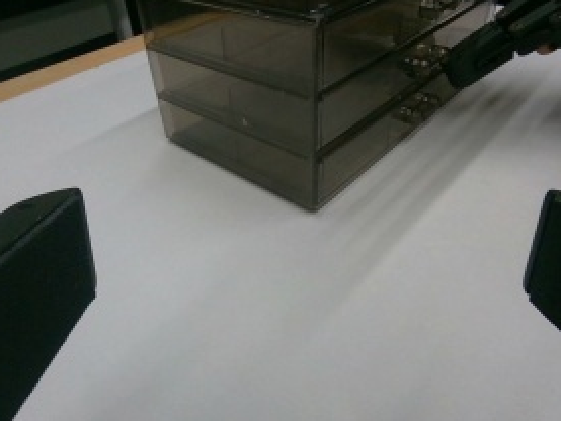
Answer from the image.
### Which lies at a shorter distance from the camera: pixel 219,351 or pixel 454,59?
Pixel 219,351.

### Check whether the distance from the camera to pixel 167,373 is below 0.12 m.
No.

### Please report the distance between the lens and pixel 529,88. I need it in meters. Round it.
Around 0.36 m.

